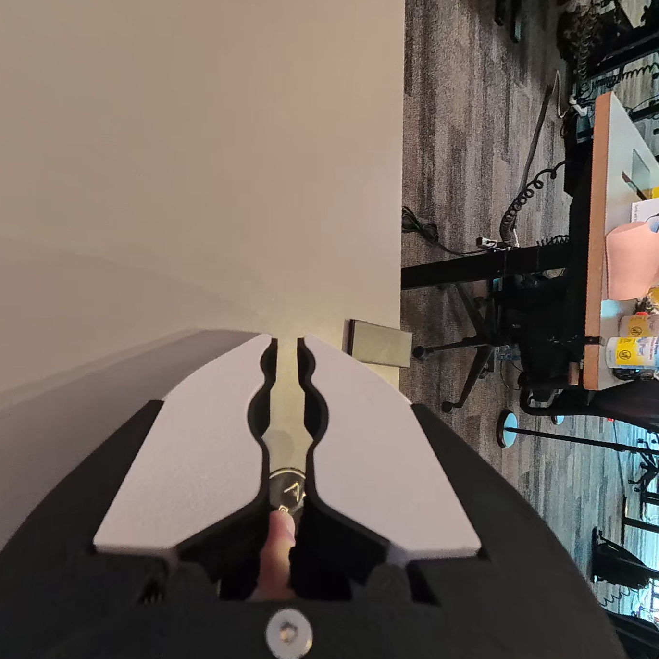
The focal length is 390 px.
**Question:** Between the spot at pixel (211,196) and the spot at pixel (4,254), which is further from where the shot was taken?
**Answer:** The spot at pixel (211,196).

**Question:** How far apart are the spot at pixel (4,254) and the spot at pixel (476,487) in real space, point to point? A rough figure will do.
**Answer:** Roughly 5 inches.

**Question:** If you measured from the camera, would the spot at pixel (478,150) or the spot at pixel (81,80) be closer?
**Answer:** The spot at pixel (81,80).

**Question:** Can you tell how far the spot at pixel (486,1) is from the camera? A rough figure will do.
**Answer:** Roughly 94 inches.

**Question:** Estimate how far from the lens the spot at pixel (476,487) is. A rough figure will do.
**Answer:** Roughly 3 inches.

